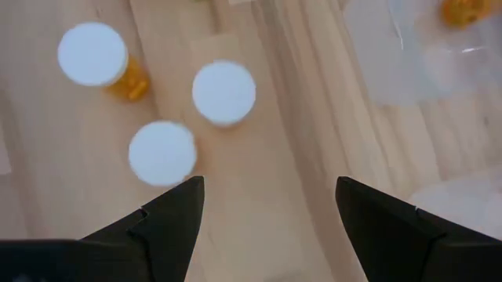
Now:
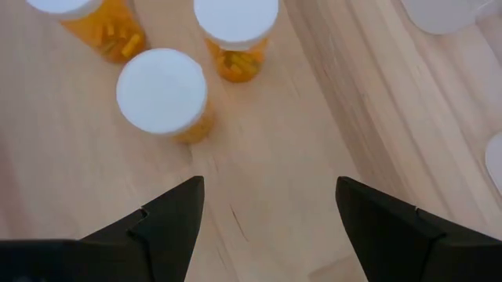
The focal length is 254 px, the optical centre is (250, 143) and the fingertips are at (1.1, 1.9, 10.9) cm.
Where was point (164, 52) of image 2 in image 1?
[165, 124]
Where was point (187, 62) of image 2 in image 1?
[182, 132]
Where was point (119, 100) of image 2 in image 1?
[131, 159]
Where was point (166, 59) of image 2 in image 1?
[166, 132]
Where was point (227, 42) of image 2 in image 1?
[214, 121]
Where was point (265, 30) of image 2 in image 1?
[244, 115]
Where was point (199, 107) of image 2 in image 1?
[190, 169]
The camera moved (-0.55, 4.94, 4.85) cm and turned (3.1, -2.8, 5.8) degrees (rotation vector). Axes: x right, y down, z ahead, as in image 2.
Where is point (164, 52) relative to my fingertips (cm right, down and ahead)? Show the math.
Match in image 1: (165, 124)
Lens distortion: small
Corrected for the turn = (165, 124) rotated by (-3.1, 2.8, -5.8) degrees = (178, 146)
Parallax in y = 146 - 52 = 94 px
Pixels from centre = 146 - 143 = 3 px
Depth = (focal length * move down - pixels from centre * move ahead) / parallax = (254 * 4.94 - 3 * 4.85) / 94 = (1254.76 - 14.55) / 94 = 1240.21 / 94 = 13.2 cm
Right of the camera = (x - centre x) * depth / focal length = (164 - 250) * 13.2 / 254 = -4.5 cm
Down from the camera = (y - centre y) * depth / focal length = (52 - 143) * 13.2 / 254 = -4.7 cm
From the fingertips = (right, down, depth) - fingertips = (-4.5, -4.7, 13.2) - (1.1, 1.9, 10.9) = (-5.6, -6.6, 2.3) cm
If I closed now, would that point be between the fingertips? no
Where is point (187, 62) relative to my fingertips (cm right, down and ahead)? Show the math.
Match in image 1: (182, 132)
Lens distortion: small
Corrected for the turn = (182, 132) rotated by (-3.1, 2.8, -5.8) degrees = (195, 152)
Parallax in y = 152 - 62 = 90 px
Pixels from centre = 152 - 143 = 9 px
Depth = (focal length * move down - pixels from centre * move ahead) / parallax = (254 * 4.94 - 9 * 4.85) / 90 = (1254.76 - 43.65) / 90 = 1211.11 / 90 = 13.5 cm
Right of the camera = (x - centre x) * depth / focal length = (187 - 250) * 13.5 / 254 = -3.3 cm
Down from the camera = (y - centre y) * depth / focal length = (62 - 143) * 13.5 / 254 = -4.3 cm
From the fingertips = (right, down, depth) - fingertips = (-3.3, -4.3, 13.5) - (1.1, 1.9, 10.9) = (-4.4, -6.2, 2.6) cm
If I closed now, would that point be between the fingertips? no
